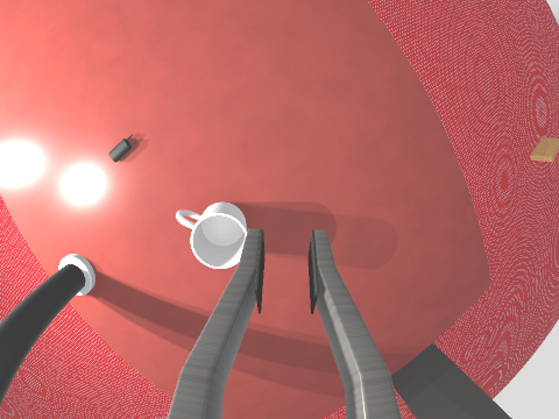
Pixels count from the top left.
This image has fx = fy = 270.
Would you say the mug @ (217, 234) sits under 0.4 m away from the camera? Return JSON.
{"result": false}
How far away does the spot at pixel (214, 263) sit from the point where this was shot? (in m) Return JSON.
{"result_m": 0.389}
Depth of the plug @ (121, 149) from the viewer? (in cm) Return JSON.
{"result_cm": 40.3}
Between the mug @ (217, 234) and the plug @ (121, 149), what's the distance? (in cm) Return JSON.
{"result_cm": 23.4}
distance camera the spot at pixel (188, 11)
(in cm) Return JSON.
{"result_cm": 38.7}
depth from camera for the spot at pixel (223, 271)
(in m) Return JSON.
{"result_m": 0.489}
